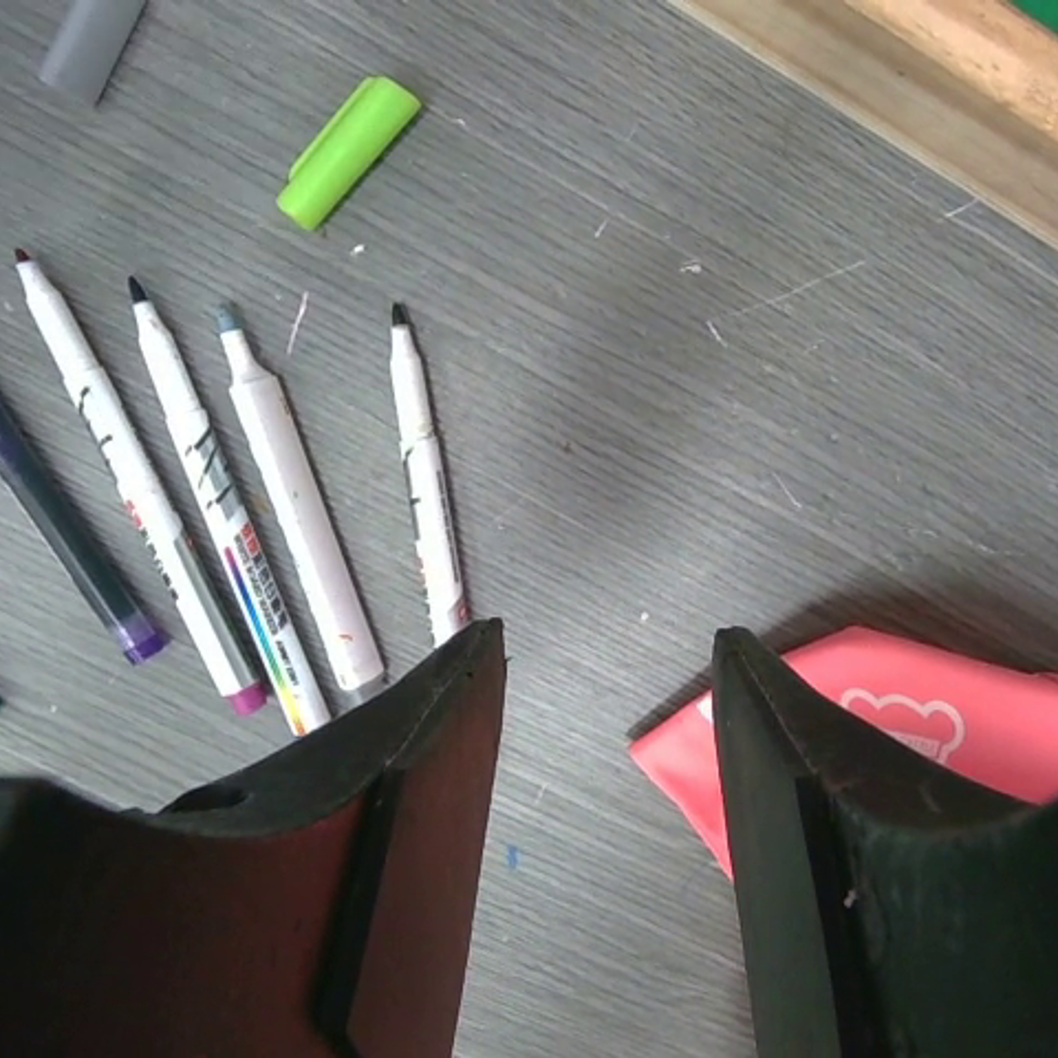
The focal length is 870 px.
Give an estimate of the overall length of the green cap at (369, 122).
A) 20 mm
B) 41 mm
B

